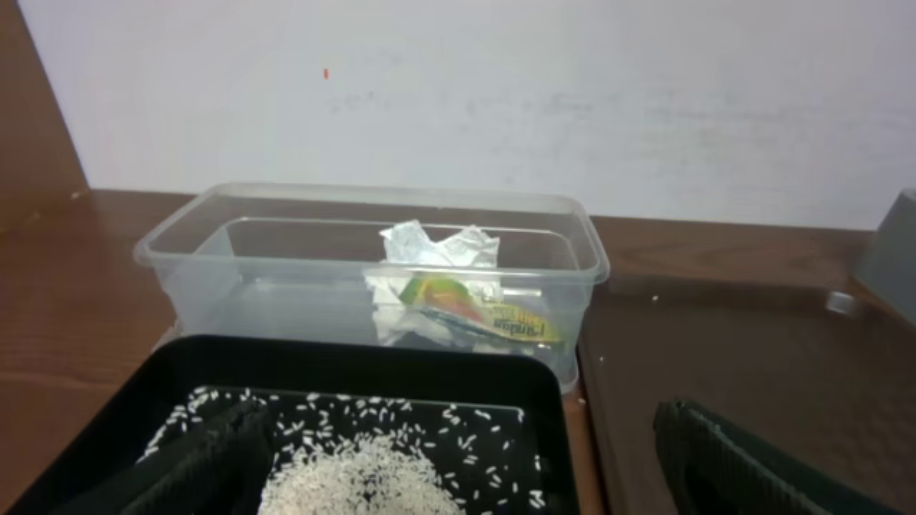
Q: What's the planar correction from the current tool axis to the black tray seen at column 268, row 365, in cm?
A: Left by 13.7 centimetres and down by 14.1 centimetres
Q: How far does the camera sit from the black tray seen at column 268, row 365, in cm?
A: 32.8 centimetres
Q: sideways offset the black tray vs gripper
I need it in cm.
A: Left by 13.7 centimetres
